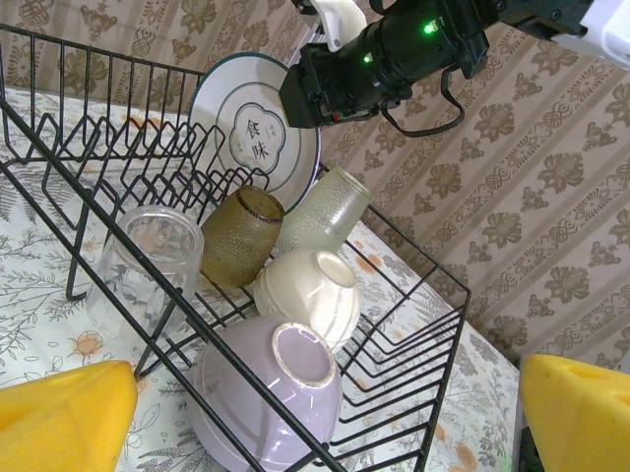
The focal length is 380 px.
Give me the depth of the surface at x=20, y=71.
The camera sees the surface at x=20, y=71 at a depth of 0.478 m.
From this vantage point, how far off is the surface at x=475, y=329?
The z-distance from the camera to the surface at x=475, y=329 is 0.750 m.
The surface at x=304, y=173: more than 0.83 m from the lens or not? (Y/N)
N.
Distance from camera to the surface at x=495, y=422 minus distance to the surface at x=77, y=302: what is it?
How much farther the surface at x=495, y=422 is than the surface at x=77, y=302 from the camera: 0.207 m.
For the log: distance between the surface at x=304, y=173 and the surface at x=475, y=329?
As the crow flies, the surface at x=304, y=173 to the surface at x=475, y=329 is 0.519 m.
How far is the surface at x=472, y=117 to the surface at x=20, y=71?
A straight line from the surface at x=472, y=117 to the surface at x=20, y=71 would be 0.694 m long.
What's the depth of the surface at x=523, y=213 in this frame?
Along the camera's viewing axis, the surface at x=523, y=213 is 0.681 m out.
